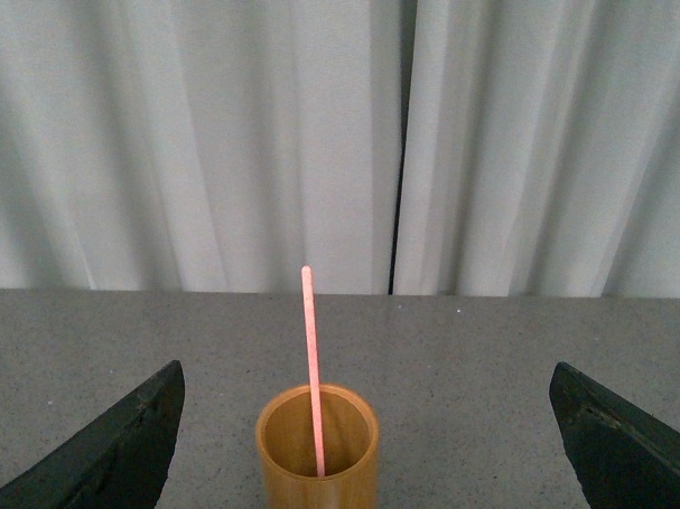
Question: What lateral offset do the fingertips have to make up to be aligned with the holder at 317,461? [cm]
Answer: Looks like 1 centimetre left.

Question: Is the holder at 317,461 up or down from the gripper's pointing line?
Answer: In the gripper frame, the vertical direction toward the holder at 317,461 is down.

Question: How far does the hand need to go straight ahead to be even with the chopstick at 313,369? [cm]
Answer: About 16 centimetres.

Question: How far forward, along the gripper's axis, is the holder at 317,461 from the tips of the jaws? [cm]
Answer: 13 centimetres along the approach axis.

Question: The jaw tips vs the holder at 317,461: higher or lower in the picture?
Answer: In the picture, the jaw tips appear higher than the holder at 317,461.

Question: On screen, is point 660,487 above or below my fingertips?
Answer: In the image, point 660,487 is below the fingertips.

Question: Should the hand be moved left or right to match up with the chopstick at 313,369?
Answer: It's left for the chopstick at 313,369.

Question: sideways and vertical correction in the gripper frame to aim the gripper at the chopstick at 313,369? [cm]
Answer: Move the gripper 1 centimetre left and 14 centimetres down.

